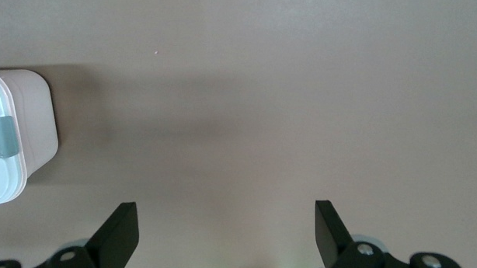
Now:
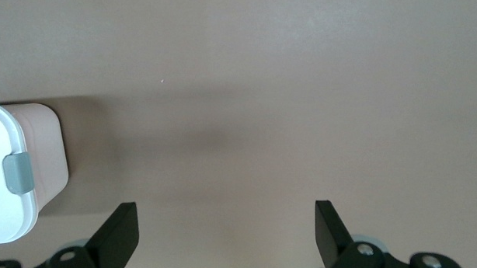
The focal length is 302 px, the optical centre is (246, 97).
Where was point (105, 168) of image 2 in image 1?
[95, 139]
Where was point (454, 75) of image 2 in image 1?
[447, 60]
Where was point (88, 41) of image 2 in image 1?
[80, 8]
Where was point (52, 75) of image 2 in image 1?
[43, 42]
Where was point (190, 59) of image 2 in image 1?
[185, 31]
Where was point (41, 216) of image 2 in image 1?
[29, 183]
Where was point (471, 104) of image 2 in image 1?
[461, 90]
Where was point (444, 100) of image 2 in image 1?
[436, 85]
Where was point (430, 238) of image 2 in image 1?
[413, 219]
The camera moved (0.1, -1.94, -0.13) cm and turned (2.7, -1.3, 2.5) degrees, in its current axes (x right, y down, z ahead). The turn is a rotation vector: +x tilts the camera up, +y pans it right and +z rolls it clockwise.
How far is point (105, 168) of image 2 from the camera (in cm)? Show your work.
Match in image 1: (95, 139)
Lens distortion: small
Without the rotation = (95, 139) rotated by (-2.7, 1.3, -2.5) degrees = (105, 159)
Shift in y = 159 - 168 = -9 px, too small to triangulate
Estimated depth: about 63.0 cm
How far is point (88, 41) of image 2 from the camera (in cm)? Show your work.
Match in image 1: (80, 8)
Lens distortion: small
Without the rotation = (80, 8) rotated by (-2.7, 1.3, -2.5) degrees = (87, 31)
Shift in y = 31 - 41 = -10 px
Pixels from centre = 31 - 97 = -66 px
Depth = (focal length * move down - pixels from centre * move ahead) / shift = (302 * (-1.94) - (-66) * (-0.13)) / (-10) = (-585.88 - 8.58) / (-10) = -594.46 / (-10) = 59.4 cm
